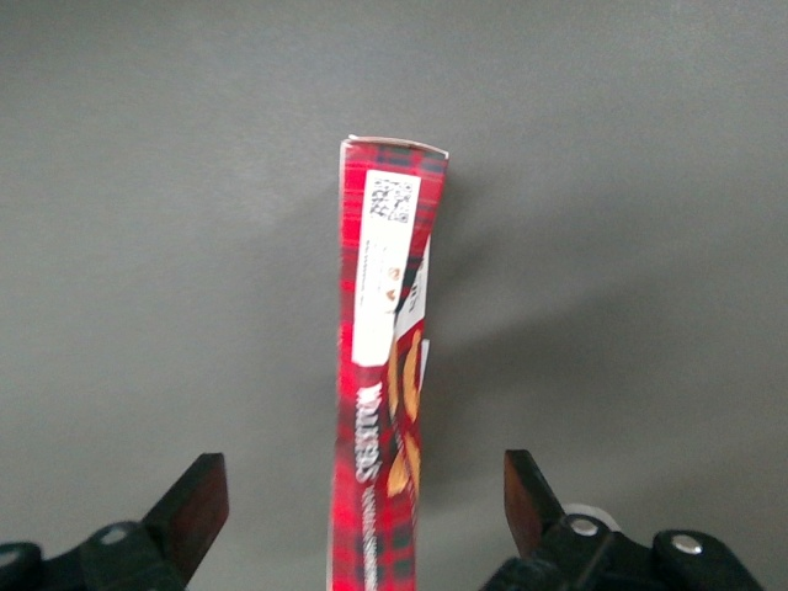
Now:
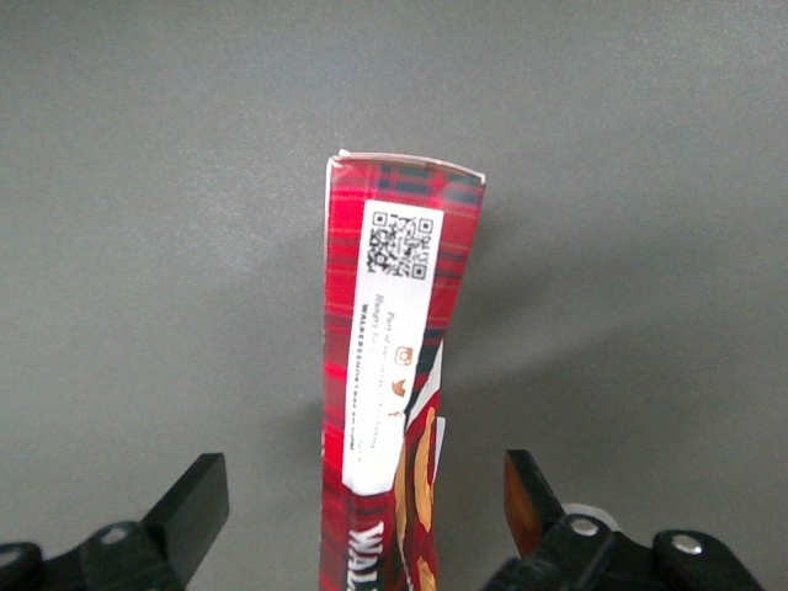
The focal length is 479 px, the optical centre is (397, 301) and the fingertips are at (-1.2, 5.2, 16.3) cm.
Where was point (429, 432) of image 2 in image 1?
[415, 349]
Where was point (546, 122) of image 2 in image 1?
[509, 105]
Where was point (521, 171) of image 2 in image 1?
[489, 144]
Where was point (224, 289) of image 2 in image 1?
[253, 239]
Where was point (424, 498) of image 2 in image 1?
[411, 397]
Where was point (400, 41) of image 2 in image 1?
[393, 38]
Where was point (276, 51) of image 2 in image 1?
[292, 45]
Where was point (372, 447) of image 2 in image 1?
[373, 331]
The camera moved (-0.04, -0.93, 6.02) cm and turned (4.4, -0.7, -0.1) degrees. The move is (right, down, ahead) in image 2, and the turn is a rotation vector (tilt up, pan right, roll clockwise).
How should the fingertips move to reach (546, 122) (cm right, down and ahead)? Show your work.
In image 1: (509, 105)
Lens distortion: small
Corrected for the turn = (509, 105) rotated by (-4.4, 0.7, 0.1) degrees = (512, 146)
Disparity in x = 512 - 546 = -34 px
Pixels from centre = 512 - 397 = 115 px
Depth = (focal length * move right - pixels from centre * move ahead) / disparity = (479 * (-0.04) - 115 * 6.02) / (-34) = (-19.16 - 692.3) / (-34) = -711.46 / (-34) = 20.9 cm
Right of the camera = (x - centre x) * depth / focal length = (546 - 397) * 20.9 / 479 = 6.5 cm
Down from the camera = (y - centre y) * depth / focal length = (122 - 301) * 20.9 / 479 = -7.8 cm
Offset = (right, down, depth) - fingertips = (6.5, -7.8, 20.9) - (-1.2, 5.2, 16.3) = (7.7, -13.0, 4.6) cm
Between the fingers? no
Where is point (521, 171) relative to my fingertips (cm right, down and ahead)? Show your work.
In image 1: (489, 144)
Lens distortion: small
Corrected for the turn = (489, 144) rotated by (-4.4, 0.7, 0.1) degrees = (493, 184)
Disparity in x = 493 - 521 = -28 px
Pixels from centre = 493 - 397 = 96 px
Depth = (focal length * move right - pixels from centre * move ahead) / disparity = (479 * (-0.04) - 96 * 6.02) / (-28) = (-19.16 - 577.92) / (-28) = -597.08 / (-28) = 21.3 cm
Right of the camera = (x - centre x) * depth / focal length = (521 - 397) * 21.3 / 479 = 5.5 cm
Down from the camera = (y - centre y) * depth / focal length = (171 - 301) * 21.3 / 479 = -5.8 cm
Offset = (right, down, depth) - fingertips = (5.5, -5.8, 21.3) - (-1.2, 5.2, 16.3) = (6.7, -11.0, 5.0) cm
Between the fingers? no
